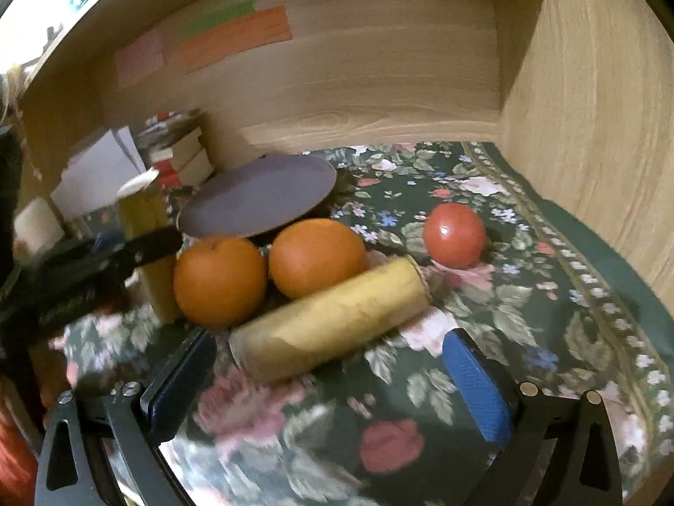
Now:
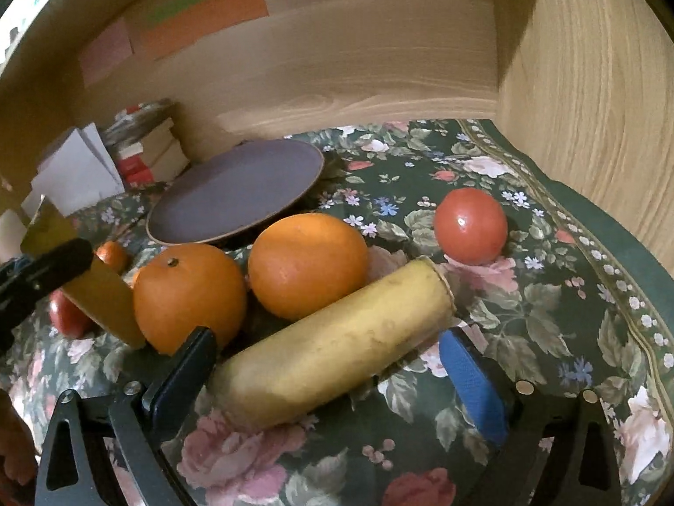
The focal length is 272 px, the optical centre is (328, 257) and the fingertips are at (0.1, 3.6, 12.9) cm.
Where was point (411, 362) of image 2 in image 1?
[393, 338]
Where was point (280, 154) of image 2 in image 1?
[297, 168]
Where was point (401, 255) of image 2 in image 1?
[395, 257]
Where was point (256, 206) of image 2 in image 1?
[274, 213]
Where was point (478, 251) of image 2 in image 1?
[458, 257]
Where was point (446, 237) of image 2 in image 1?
[432, 244]
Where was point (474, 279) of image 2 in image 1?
[454, 279]
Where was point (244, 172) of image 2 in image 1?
[264, 182]
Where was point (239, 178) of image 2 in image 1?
[260, 187]
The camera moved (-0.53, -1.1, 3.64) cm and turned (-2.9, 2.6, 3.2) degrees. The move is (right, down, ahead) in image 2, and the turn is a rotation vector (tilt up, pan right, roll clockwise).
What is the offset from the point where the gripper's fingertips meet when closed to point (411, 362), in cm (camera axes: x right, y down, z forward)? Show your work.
Same point in image 1: (393, 338)
Lens distortion: too large to triangulate
Depth by eye ~ 11.1 cm
Right of the camera ~ 3.7 cm
Down from the camera ~ 4.7 cm
From the fingertips = (right, down, depth) - fingertips = (3.7, 4.7, 11.1) - (0.1, 3.6, 12.9) = (3.6, 1.1, -1.8) cm
Between the fingers? maybe
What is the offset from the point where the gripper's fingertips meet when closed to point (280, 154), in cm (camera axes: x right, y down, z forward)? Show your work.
Same point in image 1: (297, 168)
Lens distortion: small
Without the rotation = (297, 168) rotated by (2.9, -2.6, -3.2) degrees = (278, 154)
Disparity in x = 278 - 280 = -2 px, too small to triangulate
Depth by eye ~ 29.5 cm
Right of the camera ~ -5.5 cm
Down from the camera ~ -11.8 cm
From the fingertips = (right, down, depth) - fingertips = (-5.5, -11.8, 29.5) - (0.1, 3.6, 12.9) = (-5.6, -15.4, 16.6) cm
Between the fingers? no
